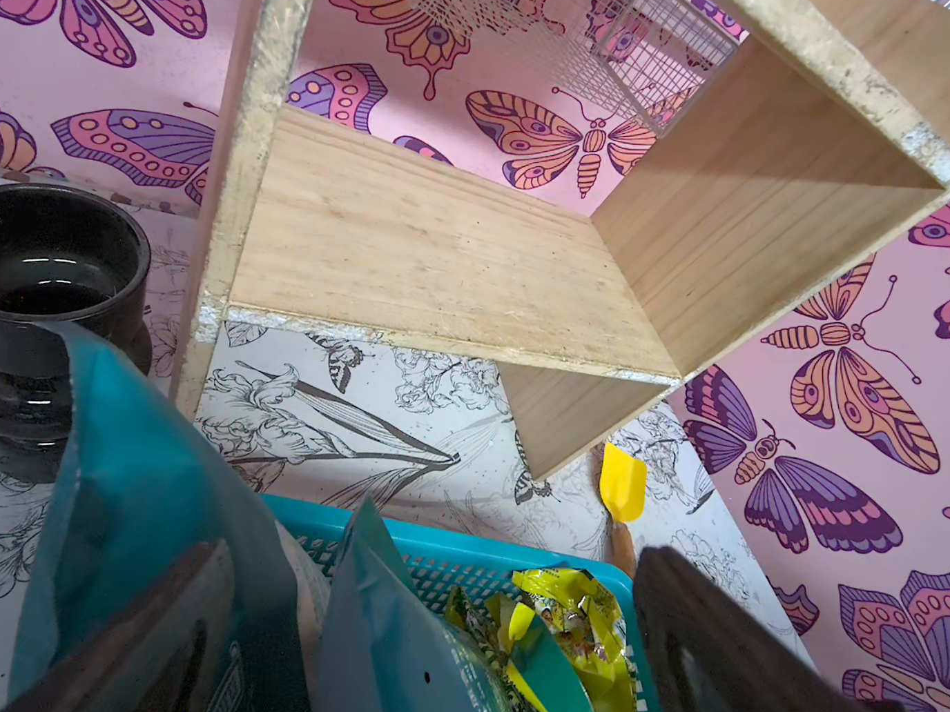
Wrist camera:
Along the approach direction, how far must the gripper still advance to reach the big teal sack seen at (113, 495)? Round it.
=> Roughly 2 centimeters.
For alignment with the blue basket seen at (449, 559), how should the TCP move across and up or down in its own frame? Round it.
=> Right 1 centimeter and down 20 centimeters.
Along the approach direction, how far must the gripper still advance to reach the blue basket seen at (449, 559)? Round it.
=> Roughly 15 centimeters.
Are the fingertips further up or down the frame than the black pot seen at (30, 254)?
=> In the frame, the fingertips appear further down.
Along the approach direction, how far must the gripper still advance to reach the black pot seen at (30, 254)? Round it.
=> Roughly 19 centimeters.
